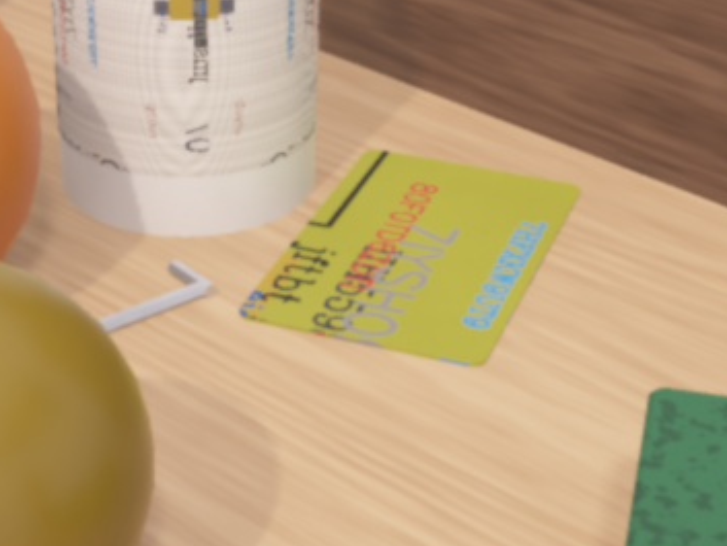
(1) Say which is nearer to the lens: the spot at pixel x=277, y=468 or the spot at pixel x=526, y=235.
Solution: the spot at pixel x=277, y=468
(2) Give me the depth of the hex key near x=165, y=301.
Solution: 40.7 centimetres
(3) From this vantage point, how far off is the spot at pixel x=101, y=275?
Solution: 42.1 centimetres
(4) Work out how far the card near x=414, y=258 is from the camera's viewpoint.
Solution: 43.0 centimetres
(5) Say the depth of the spot at pixel x=246, y=188.
Solution: 43.6 centimetres
